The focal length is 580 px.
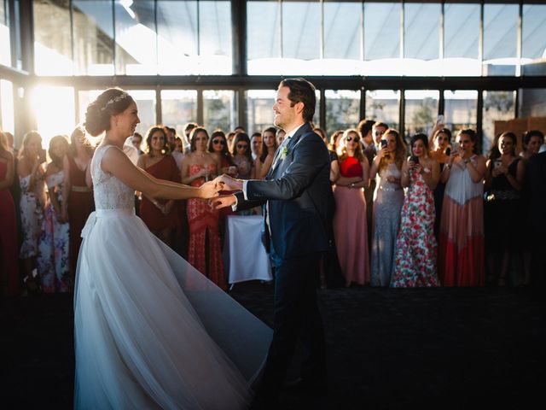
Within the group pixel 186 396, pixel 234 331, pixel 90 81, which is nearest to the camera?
pixel 186 396

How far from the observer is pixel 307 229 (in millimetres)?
3275

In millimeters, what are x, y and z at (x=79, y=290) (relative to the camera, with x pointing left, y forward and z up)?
(1036, 3123, -460)

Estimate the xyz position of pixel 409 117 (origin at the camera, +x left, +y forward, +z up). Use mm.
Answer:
(-2678, 11391, 1711)

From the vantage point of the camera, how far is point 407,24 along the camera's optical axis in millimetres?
11594

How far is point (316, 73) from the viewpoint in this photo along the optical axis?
11.4 m

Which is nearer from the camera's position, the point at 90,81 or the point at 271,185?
the point at 271,185

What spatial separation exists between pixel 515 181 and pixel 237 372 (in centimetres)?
481

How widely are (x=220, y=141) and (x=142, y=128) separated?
4.61 m

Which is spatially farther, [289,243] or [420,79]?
[420,79]

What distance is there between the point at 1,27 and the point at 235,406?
9831 mm

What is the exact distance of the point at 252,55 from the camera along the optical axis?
37.7 feet

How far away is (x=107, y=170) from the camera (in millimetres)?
3219

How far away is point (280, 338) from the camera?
10.7 ft

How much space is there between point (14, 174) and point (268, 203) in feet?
13.9

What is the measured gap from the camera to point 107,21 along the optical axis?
11.5 meters

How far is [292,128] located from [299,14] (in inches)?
350

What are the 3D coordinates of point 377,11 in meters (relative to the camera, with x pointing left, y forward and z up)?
(-2.08, 11.60, 3.85)

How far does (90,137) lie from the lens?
3.47 metres

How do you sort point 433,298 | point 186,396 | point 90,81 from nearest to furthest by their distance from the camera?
point 186,396 < point 433,298 < point 90,81

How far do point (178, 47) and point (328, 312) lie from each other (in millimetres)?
7402

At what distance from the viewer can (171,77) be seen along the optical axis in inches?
439
